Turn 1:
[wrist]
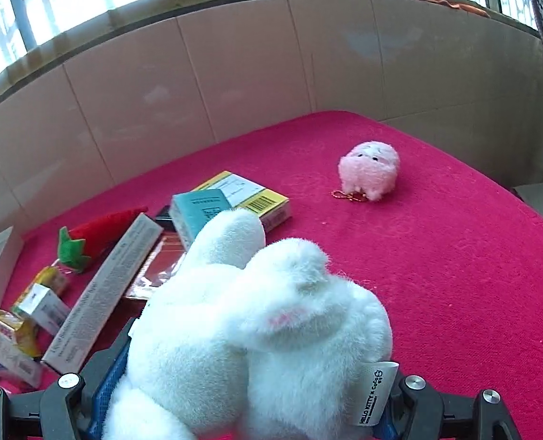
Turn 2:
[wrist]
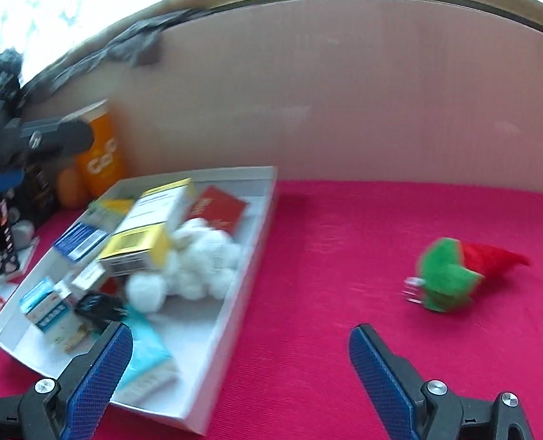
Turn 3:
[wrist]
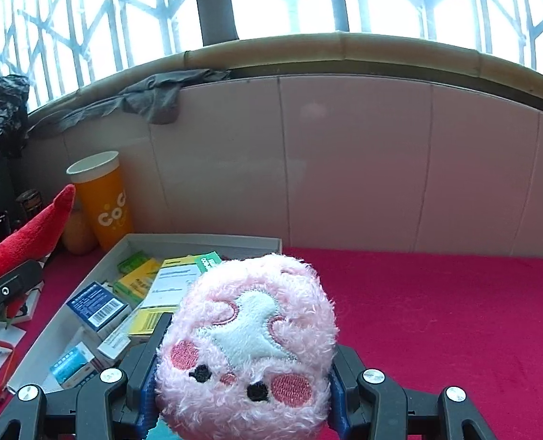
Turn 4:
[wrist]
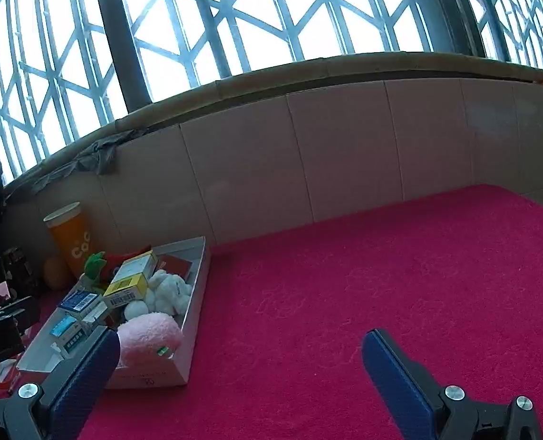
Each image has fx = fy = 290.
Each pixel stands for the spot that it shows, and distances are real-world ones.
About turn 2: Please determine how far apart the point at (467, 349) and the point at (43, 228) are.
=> About 0.622 m apart.
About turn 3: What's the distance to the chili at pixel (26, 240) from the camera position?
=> I'd say 0.152 m.
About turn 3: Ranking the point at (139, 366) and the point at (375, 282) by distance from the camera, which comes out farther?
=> The point at (375, 282) sits farther back.
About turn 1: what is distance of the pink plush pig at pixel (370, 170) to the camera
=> Looks like 0.272 m.
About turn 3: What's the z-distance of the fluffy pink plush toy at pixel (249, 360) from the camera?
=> 0.074 m.
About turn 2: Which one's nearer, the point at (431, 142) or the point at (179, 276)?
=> That would be the point at (179, 276).
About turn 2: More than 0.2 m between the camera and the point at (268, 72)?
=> Yes.
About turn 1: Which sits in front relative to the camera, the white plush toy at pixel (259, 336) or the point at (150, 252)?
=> Looks like the white plush toy at pixel (259, 336).
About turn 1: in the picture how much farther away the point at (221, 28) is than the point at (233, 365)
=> Around 0.342 m, I think.
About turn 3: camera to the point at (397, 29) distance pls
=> 0.451 m, roughly.
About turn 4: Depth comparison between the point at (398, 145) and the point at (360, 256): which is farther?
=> My answer is the point at (398, 145).
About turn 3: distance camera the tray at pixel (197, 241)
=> That's 0.413 m.
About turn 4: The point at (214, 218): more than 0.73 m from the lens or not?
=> No.
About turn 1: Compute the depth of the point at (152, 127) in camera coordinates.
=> 0.450 m or so.
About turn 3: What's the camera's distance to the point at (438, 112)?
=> Looks like 0.319 m.
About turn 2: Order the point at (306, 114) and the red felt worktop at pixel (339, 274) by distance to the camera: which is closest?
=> The red felt worktop at pixel (339, 274), it seems.
